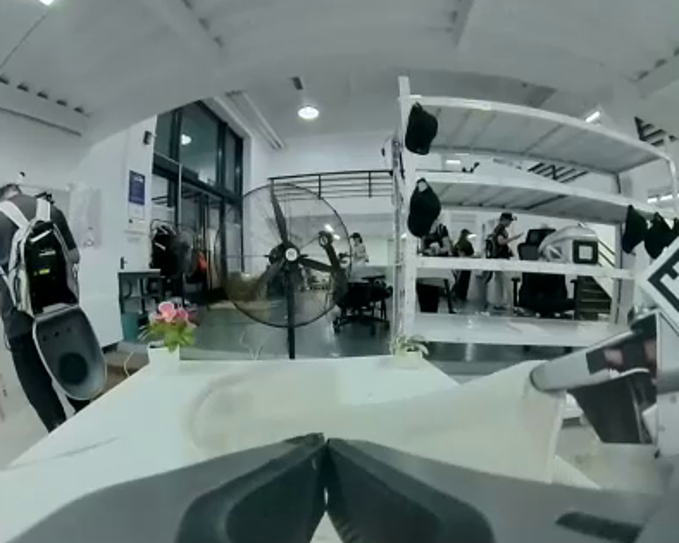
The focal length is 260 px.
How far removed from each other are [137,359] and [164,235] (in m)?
2.147

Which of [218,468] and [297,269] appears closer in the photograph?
[218,468]

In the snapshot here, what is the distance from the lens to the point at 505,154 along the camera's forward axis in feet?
5.721

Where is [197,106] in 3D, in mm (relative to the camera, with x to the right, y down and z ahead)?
(-2919, -3632, 4758)

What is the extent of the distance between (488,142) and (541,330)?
126.8 cm

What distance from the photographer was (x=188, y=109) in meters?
4.470

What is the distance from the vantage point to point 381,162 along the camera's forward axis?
7.057 m

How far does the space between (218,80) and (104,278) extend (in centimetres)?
220.0

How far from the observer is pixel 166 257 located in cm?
339.7

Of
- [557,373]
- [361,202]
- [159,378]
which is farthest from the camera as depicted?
[361,202]

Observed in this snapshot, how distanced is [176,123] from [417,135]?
4.907 meters

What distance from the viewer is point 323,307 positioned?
1474 millimetres

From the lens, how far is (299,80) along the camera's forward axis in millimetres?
4854

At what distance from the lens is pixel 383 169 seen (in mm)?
7058

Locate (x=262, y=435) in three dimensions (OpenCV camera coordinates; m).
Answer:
(-0.102, 0.218, 0.296)

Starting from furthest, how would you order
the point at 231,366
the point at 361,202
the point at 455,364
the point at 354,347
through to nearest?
1. the point at 361,202
2. the point at 354,347
3. the point at 455,364
4. the point at 231,366

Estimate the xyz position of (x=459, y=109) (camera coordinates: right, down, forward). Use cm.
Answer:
(63.2, -87.3, 125.0)

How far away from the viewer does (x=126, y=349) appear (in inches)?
83.46

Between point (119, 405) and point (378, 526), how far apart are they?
48.9 cm

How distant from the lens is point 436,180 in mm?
1235

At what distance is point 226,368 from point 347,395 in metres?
0.297

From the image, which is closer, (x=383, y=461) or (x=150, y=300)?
(x=383, y=461)

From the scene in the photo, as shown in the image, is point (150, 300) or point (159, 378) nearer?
point (159, 378)
